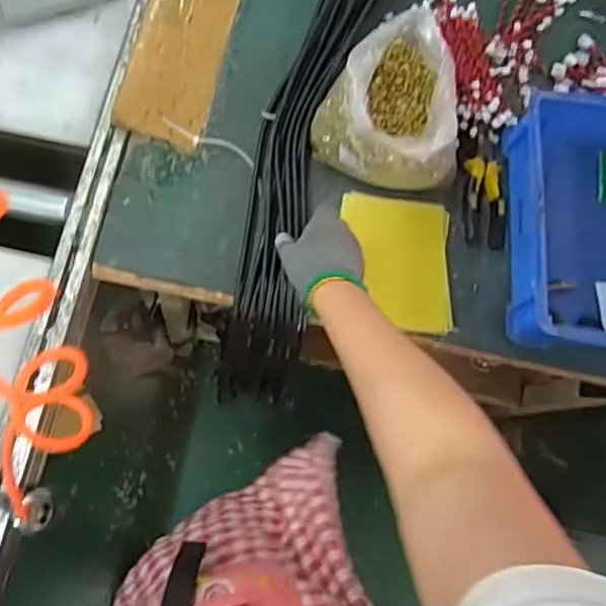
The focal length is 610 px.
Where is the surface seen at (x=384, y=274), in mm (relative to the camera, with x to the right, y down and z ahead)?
(95, -37, 772)

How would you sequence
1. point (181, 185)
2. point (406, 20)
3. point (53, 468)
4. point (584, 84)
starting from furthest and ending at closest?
point (53, 468) → point (584, 84) → point (181, 185) → point (406, 20)

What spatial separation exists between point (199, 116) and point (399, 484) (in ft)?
1.730

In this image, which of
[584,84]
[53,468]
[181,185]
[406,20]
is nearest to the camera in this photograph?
[406,20]

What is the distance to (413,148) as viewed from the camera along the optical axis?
0.677 metres

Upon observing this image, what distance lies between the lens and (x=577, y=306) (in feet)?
2.560

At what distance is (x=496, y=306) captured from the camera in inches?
30.15

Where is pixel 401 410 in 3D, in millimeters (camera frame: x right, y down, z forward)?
(68, 77, 469)

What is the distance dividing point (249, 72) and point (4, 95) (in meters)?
0.325

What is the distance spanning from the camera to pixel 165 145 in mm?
753

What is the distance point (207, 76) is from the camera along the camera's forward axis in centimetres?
79.1

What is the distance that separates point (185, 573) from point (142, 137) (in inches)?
19.71

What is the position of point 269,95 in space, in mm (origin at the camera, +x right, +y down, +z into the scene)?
(-47, -273, 788)

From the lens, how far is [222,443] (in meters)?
1.409

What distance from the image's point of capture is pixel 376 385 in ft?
1.600

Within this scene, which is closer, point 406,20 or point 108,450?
point 406,20

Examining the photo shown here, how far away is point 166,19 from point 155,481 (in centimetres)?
98.5

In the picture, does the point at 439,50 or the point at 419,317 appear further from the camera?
the point at 419,317

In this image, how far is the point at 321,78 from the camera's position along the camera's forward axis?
0.805m

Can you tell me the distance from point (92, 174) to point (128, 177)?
4.5cm

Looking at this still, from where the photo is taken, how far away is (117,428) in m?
1.363

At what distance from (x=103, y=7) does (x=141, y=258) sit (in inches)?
14.27

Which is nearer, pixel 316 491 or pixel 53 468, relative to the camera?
pixel 316 491
